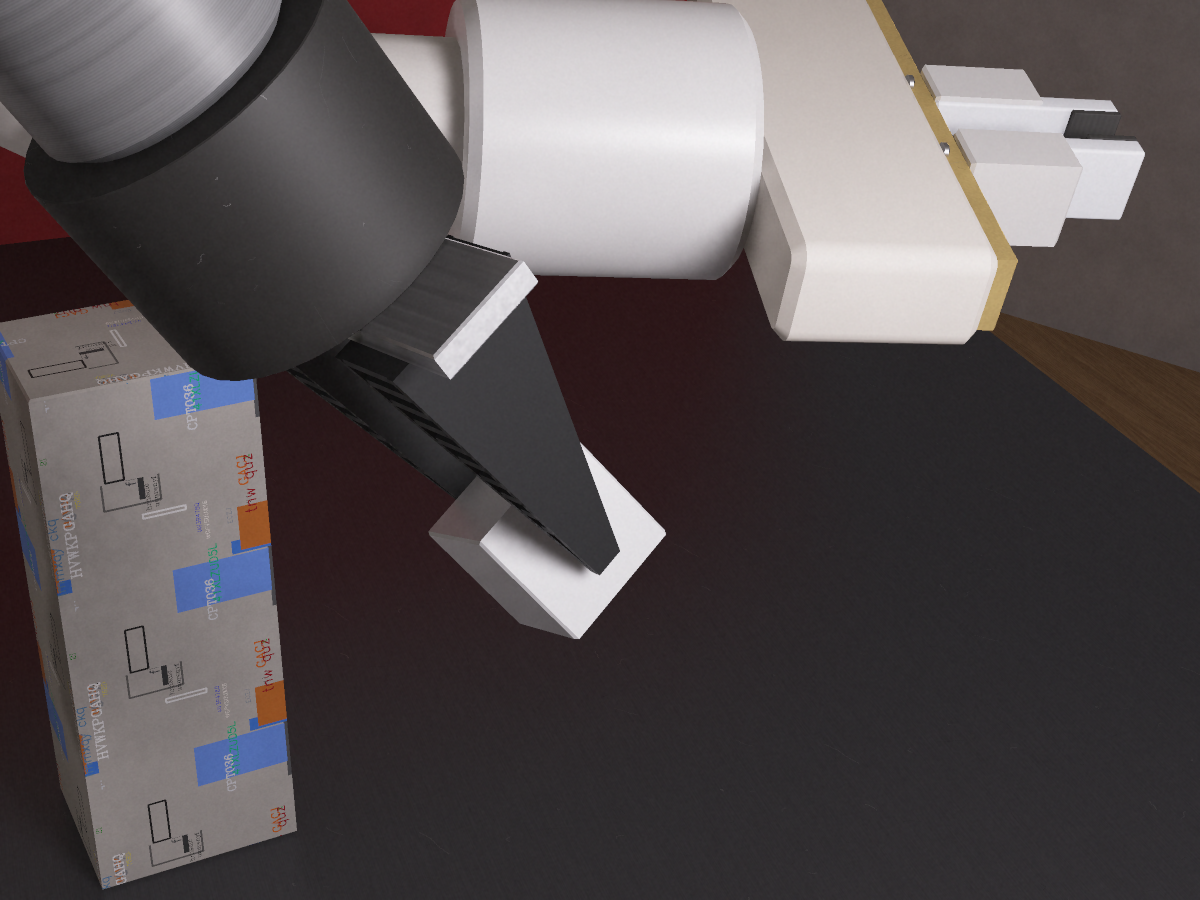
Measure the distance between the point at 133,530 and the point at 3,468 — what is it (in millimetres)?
369

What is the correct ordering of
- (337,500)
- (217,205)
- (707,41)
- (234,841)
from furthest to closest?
1. (337,500)
2. (234,841)
3. (707,41)
4. (217,205)

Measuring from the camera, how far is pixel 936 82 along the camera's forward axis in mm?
520

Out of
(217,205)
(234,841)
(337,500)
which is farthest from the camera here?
(337,500)

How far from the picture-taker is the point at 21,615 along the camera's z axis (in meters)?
0.841

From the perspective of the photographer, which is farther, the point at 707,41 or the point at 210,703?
the point at 210,703

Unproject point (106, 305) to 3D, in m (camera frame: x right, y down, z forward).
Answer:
(-0.170, -0.050, 0.655)

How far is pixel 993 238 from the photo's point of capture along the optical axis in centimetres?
46.8

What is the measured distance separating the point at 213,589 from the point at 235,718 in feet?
0.179

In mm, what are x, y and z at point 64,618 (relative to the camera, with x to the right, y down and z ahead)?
(-176, 55, 627)

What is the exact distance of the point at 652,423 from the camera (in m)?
1.008

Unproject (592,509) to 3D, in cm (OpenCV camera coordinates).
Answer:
(-0.2, 1.2, 38.4)

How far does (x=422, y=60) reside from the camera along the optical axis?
470mm

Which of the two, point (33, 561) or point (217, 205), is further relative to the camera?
point (33, 561)

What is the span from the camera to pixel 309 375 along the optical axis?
0.388 meters

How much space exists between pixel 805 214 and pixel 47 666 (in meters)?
0.365

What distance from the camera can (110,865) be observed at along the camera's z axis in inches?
26.64

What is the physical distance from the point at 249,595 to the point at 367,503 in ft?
0.906

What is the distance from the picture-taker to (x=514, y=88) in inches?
17.99

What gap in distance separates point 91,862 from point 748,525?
0.357m

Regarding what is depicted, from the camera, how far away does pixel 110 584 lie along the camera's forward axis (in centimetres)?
62.9

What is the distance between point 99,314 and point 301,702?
0.207 meters
